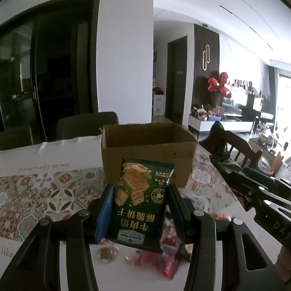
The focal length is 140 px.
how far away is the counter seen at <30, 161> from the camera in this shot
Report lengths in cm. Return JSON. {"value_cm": 46.3}
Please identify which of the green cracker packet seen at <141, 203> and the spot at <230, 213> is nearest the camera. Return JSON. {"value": "green cracker packet seen at <141, 203>"}
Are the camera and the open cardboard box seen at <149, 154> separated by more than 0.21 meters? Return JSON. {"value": true}
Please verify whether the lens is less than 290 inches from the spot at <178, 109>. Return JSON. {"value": true}
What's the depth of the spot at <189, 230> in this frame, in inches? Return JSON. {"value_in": 2.5}
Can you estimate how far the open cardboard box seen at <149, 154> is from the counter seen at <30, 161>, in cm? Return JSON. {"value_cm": 55.5}
